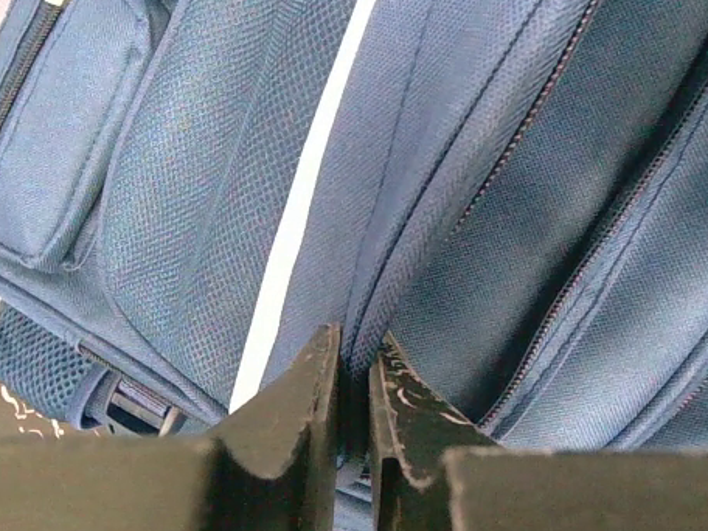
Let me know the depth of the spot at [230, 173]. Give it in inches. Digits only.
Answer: 6.6
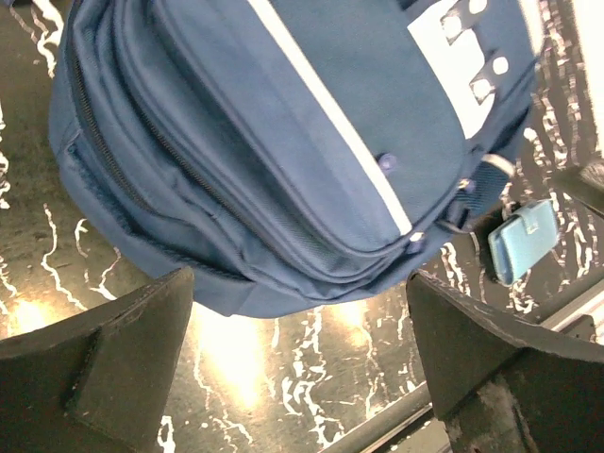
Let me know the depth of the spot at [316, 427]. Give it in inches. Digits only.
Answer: 13.8
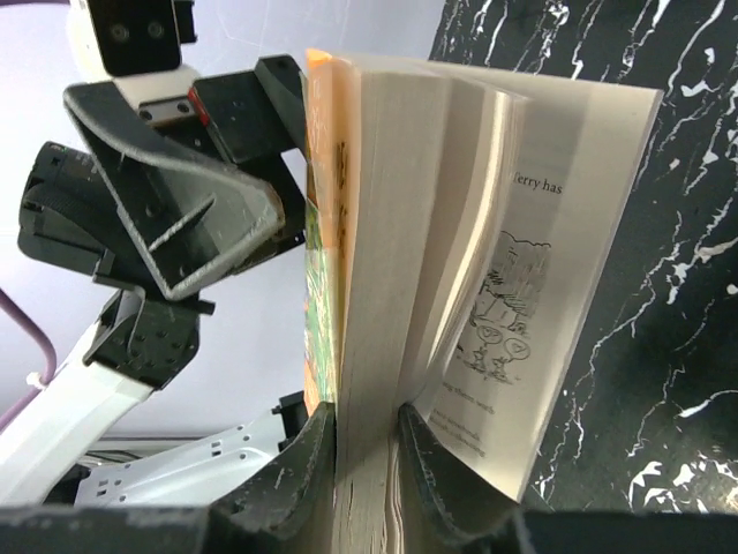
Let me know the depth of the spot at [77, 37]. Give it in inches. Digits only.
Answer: 7.5
